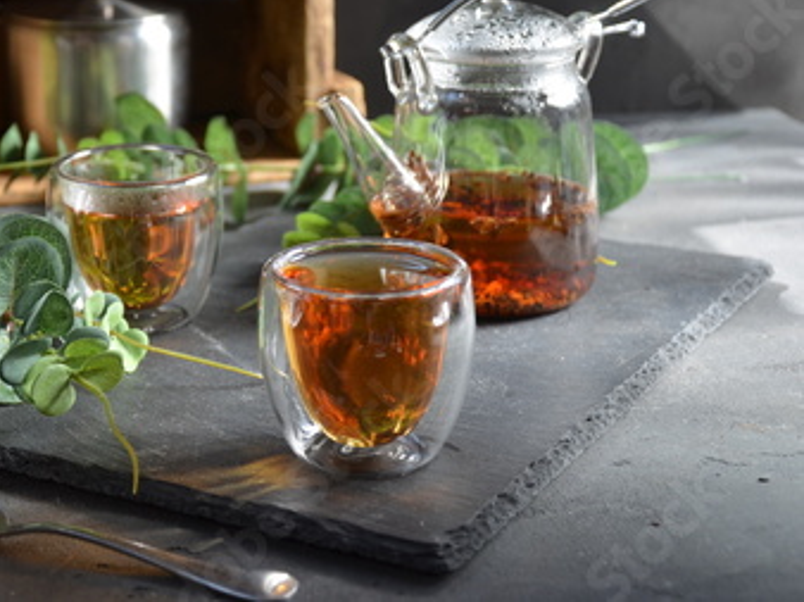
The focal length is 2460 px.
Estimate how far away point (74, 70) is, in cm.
111.2
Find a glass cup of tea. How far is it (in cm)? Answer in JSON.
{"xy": [367, 350], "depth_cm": 75.3}
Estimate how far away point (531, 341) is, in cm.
86.4
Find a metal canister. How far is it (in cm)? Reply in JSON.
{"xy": [93, 58], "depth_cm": 111.1}
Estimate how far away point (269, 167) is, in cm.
111.3
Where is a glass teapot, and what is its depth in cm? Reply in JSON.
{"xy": [495, 132], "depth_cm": 87.8}
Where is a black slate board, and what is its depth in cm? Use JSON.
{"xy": [305, 503], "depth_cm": 73.7}
